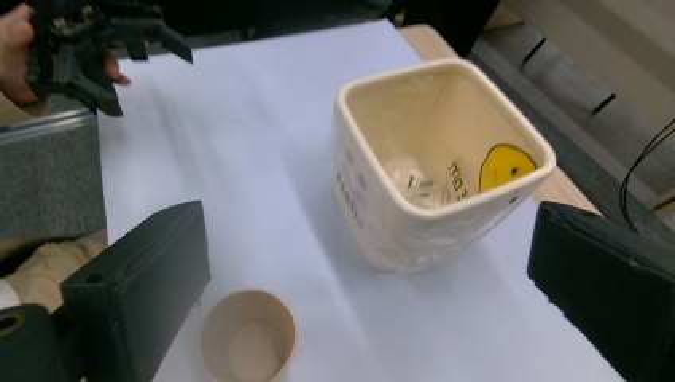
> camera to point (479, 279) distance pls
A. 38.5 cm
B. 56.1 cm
A. 38.5 cm
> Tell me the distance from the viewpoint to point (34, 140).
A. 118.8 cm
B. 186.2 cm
A. 118.8 cm
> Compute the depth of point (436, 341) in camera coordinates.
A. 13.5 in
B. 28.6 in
A. 13.5 in
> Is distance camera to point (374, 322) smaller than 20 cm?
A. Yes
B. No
B. No
